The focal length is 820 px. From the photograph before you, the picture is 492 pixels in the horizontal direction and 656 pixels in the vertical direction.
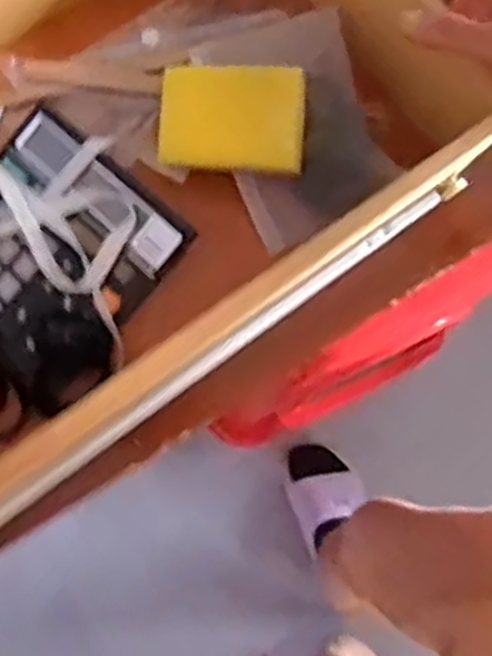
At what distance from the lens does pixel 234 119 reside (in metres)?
0.473

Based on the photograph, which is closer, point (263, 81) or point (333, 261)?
point (263, 81)

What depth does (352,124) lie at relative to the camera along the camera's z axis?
505 mm

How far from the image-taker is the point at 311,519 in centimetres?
120.4

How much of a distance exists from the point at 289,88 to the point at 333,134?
0.169 ft

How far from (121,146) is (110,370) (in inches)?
5.49

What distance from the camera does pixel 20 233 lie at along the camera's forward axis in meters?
0.470

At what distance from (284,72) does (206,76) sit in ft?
0.150

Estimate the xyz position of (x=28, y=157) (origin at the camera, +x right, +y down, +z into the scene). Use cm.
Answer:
(-13.2, -10.3, 48.1)

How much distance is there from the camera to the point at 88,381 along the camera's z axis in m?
0.479

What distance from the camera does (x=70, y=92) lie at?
0.497 m

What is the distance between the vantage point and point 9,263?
472 mm

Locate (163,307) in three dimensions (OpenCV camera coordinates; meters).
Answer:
(-0.051, -0.013, 0.504)

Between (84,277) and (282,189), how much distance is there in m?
0.136

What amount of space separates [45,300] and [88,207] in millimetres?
61

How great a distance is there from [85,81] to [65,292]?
140 millimetres

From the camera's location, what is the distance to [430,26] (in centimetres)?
42.2

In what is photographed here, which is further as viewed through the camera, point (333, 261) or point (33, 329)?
point (333, 261)

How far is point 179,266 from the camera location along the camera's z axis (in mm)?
504

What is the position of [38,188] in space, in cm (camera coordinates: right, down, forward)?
(-12.5, -8.3, 47.8)
